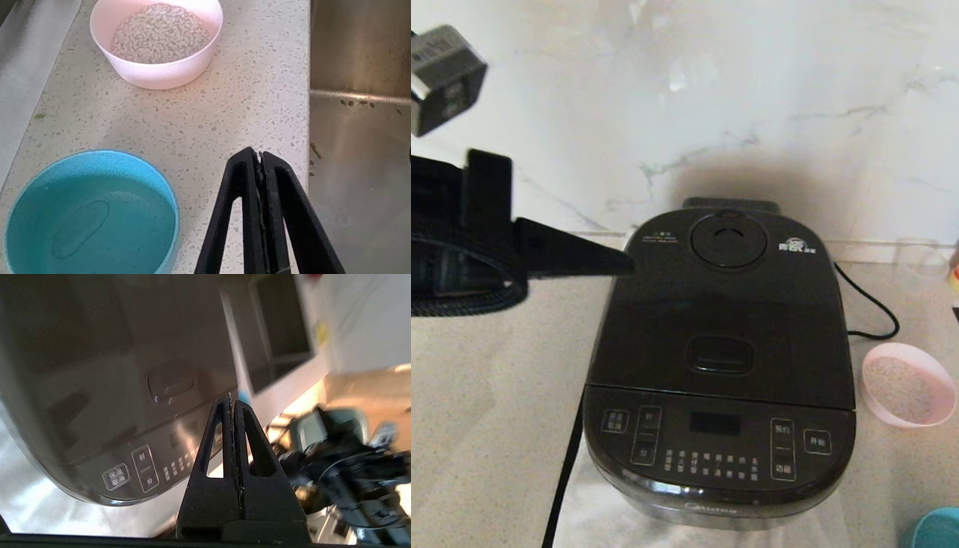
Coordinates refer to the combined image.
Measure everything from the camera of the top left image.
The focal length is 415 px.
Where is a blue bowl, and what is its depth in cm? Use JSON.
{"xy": [93, 231], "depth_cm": 32.7}
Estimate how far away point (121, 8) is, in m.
0.43
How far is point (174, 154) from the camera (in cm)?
37.1
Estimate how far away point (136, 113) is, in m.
0.39
